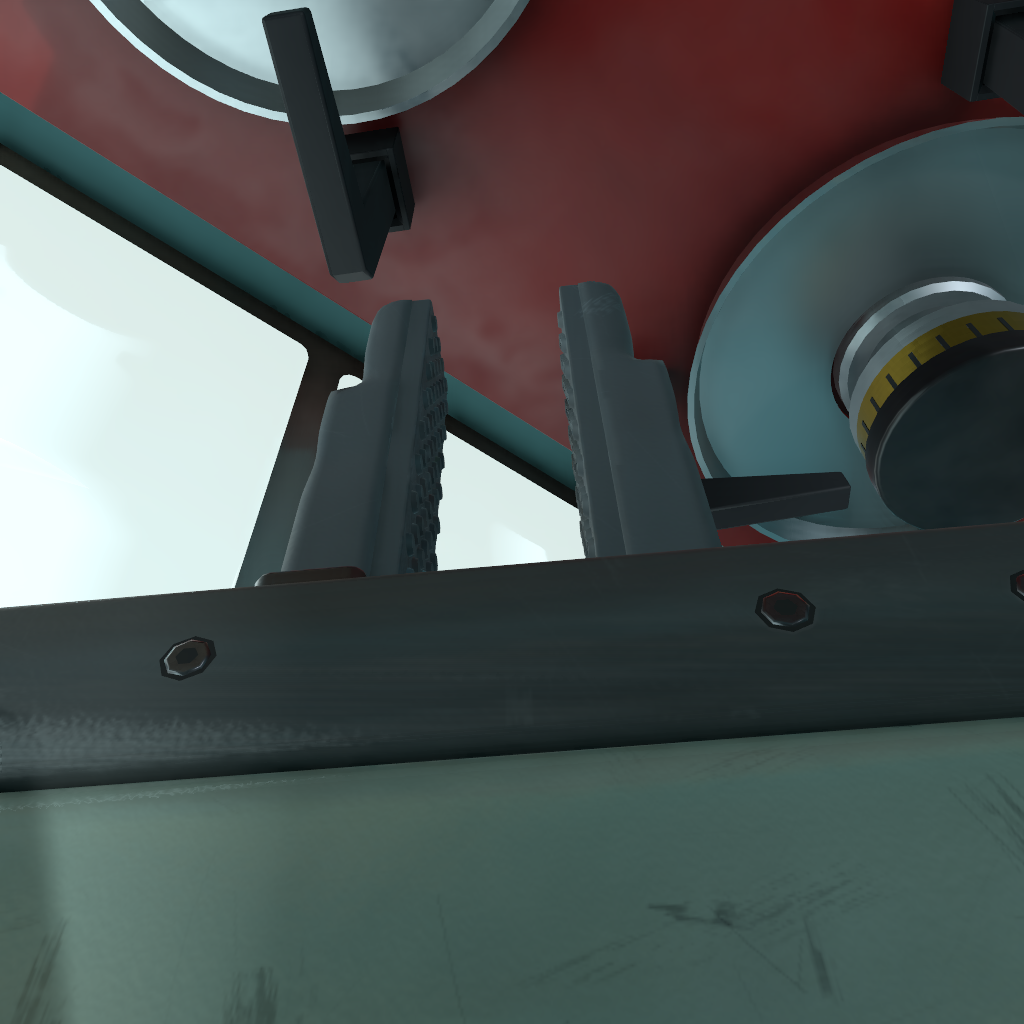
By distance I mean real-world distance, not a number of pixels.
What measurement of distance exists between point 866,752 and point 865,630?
12 millimetres

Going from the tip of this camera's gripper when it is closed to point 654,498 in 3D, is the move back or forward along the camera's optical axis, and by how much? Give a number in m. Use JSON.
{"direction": "back", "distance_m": 0.057}

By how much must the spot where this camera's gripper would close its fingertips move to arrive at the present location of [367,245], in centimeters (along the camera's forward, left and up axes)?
(2.6, 2.9, 2.5)

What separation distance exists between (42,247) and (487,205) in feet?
0.527

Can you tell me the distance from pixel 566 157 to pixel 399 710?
0.202 m

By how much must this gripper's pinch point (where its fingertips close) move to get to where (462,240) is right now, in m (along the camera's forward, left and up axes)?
(0.088, 0.012, 0.046)

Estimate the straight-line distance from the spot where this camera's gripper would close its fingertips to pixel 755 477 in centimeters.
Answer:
10.2

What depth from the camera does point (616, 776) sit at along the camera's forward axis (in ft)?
0.199

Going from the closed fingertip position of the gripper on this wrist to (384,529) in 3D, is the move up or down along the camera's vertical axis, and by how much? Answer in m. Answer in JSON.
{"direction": "down", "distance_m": 0.034}

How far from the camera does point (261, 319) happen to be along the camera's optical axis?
35.7 cm

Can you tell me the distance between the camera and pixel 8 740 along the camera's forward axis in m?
0.069

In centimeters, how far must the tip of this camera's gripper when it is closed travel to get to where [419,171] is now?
10.0

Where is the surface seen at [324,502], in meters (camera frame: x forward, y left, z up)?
(0.110, 0.024, 0.001)

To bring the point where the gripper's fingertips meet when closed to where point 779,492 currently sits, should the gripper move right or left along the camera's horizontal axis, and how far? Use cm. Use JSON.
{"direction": "right", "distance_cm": 7.2}

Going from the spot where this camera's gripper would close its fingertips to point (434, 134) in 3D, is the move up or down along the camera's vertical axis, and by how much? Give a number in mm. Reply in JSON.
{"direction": "up", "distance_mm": 68}

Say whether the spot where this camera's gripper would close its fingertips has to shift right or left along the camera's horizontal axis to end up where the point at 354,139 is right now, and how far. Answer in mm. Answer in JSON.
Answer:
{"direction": "left", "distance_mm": 39}

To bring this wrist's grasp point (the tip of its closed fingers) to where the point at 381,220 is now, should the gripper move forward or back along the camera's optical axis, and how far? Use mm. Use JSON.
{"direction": "forward", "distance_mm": 45}

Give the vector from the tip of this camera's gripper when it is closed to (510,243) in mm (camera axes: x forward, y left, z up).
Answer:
(89, -2, 45)

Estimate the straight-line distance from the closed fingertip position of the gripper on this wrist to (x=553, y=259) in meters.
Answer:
0.102

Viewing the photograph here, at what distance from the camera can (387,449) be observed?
11.8 cm
